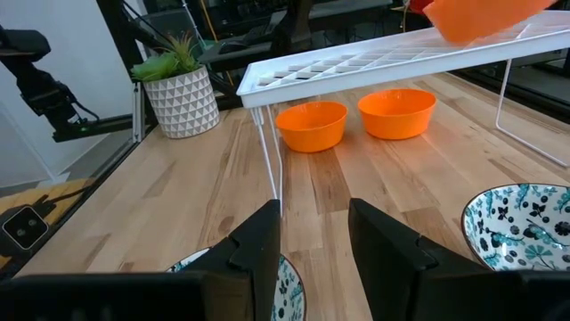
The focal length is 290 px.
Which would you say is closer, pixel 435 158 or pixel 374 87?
pixel 435 158

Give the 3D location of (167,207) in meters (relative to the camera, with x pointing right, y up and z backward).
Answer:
(-0.171, -0.066, -0.402)

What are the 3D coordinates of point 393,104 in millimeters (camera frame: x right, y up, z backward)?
(182, 98, -504)

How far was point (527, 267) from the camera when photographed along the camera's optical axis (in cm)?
21.9

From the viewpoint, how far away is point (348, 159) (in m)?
0.425

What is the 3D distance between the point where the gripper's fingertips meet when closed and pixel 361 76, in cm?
17.9

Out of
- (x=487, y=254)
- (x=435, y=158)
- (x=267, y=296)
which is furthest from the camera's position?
(x=435, y=158)

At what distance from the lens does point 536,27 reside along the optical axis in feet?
0.979

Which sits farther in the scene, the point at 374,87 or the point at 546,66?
the point at 546,66

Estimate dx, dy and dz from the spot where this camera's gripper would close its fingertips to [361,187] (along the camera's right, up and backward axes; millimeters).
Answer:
(79, -15, -251)

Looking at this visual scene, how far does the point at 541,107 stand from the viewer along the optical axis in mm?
444

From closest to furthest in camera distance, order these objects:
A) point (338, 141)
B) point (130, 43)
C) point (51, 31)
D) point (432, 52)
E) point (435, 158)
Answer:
point (432, 52) < point (435, 158) < point (338, 141) < point (130, 43) < point (51, 31)

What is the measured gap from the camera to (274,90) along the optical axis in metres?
0.255

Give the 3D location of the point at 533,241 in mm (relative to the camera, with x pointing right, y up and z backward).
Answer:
(197, -65, -229)

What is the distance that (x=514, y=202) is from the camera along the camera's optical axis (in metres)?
0.232

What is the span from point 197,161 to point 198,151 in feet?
0.155

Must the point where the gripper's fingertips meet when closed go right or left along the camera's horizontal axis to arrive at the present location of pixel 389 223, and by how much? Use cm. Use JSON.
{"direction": "right", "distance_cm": 1.8}

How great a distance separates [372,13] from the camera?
1.084 metres

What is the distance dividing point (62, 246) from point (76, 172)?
2.784 meters

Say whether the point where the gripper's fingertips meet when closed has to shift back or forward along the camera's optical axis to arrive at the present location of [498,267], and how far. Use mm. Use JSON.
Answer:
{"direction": "forward", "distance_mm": 111}

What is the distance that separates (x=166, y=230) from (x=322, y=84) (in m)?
0.262

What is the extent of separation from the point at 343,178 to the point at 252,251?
32.9 centimetres

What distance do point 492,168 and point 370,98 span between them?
0.718ft

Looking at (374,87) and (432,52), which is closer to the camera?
(432,52)

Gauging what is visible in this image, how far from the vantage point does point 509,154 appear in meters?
0.360

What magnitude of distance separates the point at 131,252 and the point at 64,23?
3033 mm

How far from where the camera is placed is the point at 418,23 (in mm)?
2237
